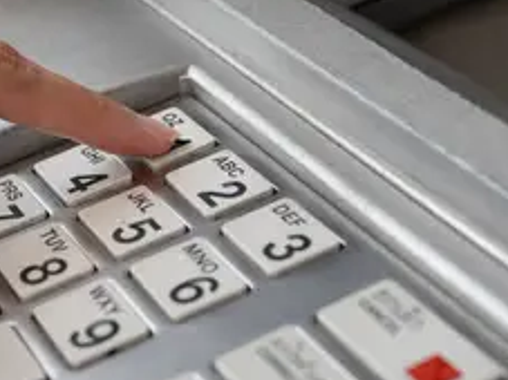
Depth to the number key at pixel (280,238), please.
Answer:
370 mm
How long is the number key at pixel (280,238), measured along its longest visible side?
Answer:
22 mm
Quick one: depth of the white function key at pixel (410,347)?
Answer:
342 mm
